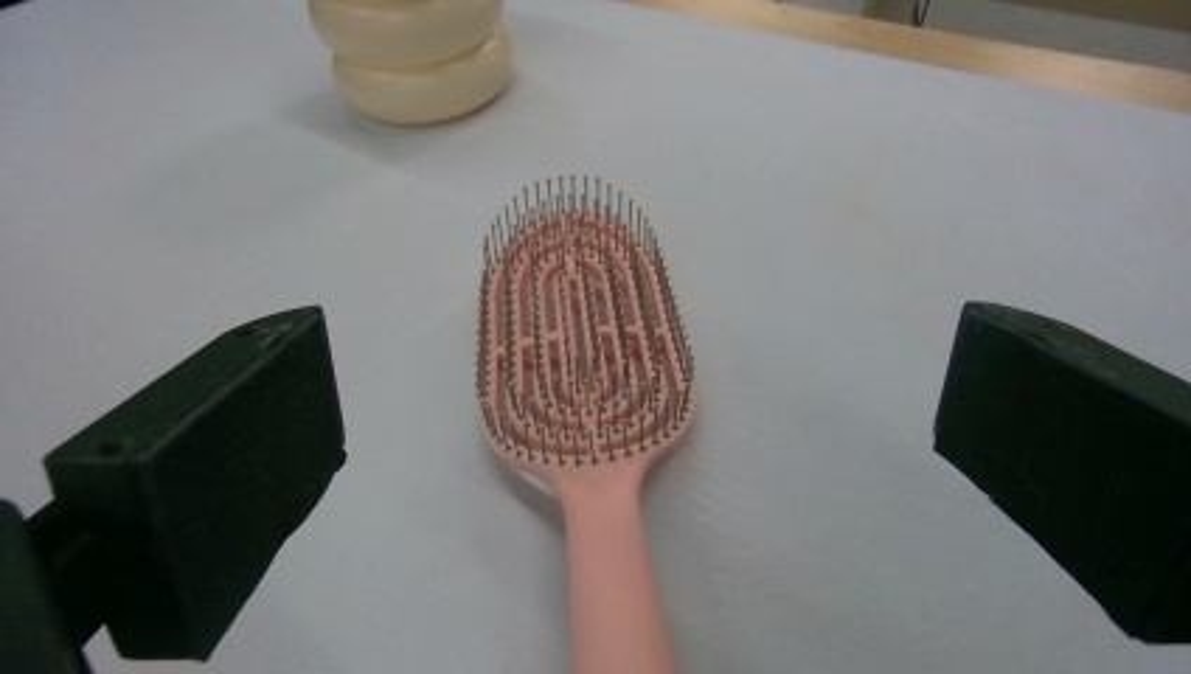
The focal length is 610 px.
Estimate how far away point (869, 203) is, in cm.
27.2
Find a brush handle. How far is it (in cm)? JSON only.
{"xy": [619, 616], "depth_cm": 14.5}
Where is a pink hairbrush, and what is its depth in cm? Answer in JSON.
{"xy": [585, 366], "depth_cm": 20.8}
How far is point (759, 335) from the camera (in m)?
0.227
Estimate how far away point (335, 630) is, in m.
0.167
